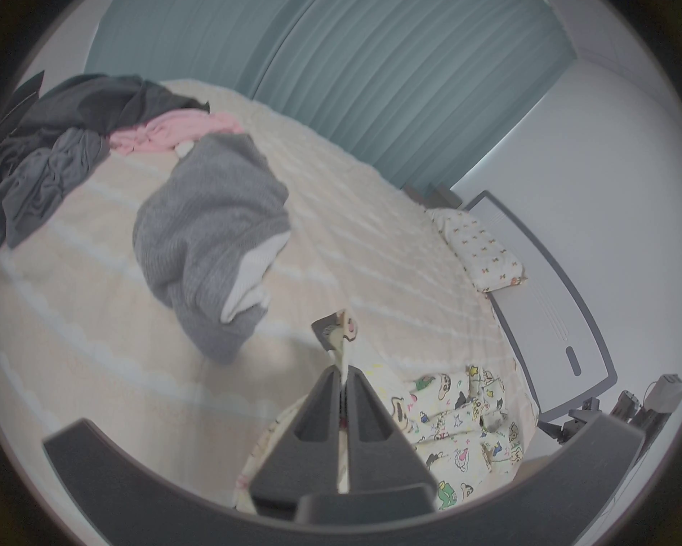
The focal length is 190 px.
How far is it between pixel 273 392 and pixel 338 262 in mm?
202

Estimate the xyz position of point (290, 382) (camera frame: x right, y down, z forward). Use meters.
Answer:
(-0.045, 0.099, 0.151)

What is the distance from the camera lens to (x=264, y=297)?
169 mm

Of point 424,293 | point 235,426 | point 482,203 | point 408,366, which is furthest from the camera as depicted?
point 482,203

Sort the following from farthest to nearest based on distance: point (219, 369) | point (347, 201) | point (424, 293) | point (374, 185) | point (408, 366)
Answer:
point (374, 185) > point (347, 201) > point (424, 293) > point (408, 366) > point (219, 369)

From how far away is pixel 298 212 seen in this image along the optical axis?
311 millimetres

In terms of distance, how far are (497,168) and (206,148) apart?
1.800 metres

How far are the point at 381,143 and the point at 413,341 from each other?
139.5 centimetres

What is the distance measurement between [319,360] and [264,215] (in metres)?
0.155

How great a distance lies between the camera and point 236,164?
15.4cm

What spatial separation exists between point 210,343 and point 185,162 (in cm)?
20.2

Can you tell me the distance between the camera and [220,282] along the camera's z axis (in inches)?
4.46

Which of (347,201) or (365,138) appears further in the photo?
(365,138)

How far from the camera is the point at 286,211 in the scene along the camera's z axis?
8.84 inches

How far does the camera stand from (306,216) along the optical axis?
0.317 meters

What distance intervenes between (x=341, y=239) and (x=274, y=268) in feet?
0.521

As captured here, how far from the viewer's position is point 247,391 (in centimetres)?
12.8

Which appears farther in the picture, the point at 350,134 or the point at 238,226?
the point at 350,134

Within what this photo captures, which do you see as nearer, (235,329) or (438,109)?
(235,329)

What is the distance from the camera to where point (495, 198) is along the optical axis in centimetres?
107.2

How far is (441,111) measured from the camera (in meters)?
0.973

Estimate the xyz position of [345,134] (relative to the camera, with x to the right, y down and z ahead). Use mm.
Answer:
(29, -952, 1106)

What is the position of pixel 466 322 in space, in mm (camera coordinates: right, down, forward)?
(366, 144, 476)
